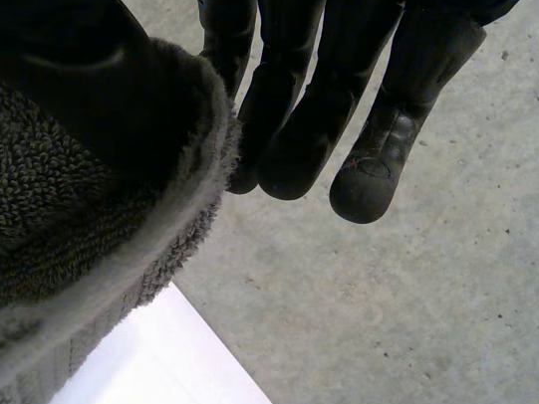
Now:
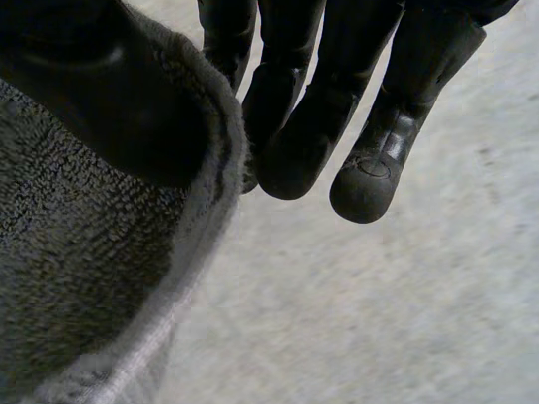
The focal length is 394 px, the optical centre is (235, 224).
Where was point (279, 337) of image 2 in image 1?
[415, 242]
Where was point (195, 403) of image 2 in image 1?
[318, 311]
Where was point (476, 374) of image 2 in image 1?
out of view
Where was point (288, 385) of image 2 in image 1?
[424, 295]
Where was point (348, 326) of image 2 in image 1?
[502, 229]
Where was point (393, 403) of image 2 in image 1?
out of view
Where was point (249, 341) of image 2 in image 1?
[380, 246]
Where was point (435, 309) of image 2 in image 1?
out of view
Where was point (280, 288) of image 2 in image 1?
[419, 184]
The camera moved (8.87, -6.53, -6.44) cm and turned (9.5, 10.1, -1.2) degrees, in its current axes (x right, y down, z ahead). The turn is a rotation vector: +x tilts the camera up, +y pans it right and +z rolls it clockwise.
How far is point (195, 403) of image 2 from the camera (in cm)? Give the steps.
In image 1: (318, 311)
Lens distortion: small
With the camera's turn undone = (318, 311) rotated by (-9.5, -10.1, 1.2) degrees = (247, 381)
Disparity in x = 247 - 195 = 52 px
Pixels from centre = 247 - 235 = 12 px
Depth = (focal length * move right - pixels from centre * move ahead) / disparity = (394 * 8.87 - 12 * (-6.44)) / 52 = (3494.78 - (-77.28)) / 52 = 3572.06 / 52 = 68.7 cm
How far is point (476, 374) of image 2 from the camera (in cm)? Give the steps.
In image 1: out of view, so can't triangulate
Depth ≈ 69.5 cm
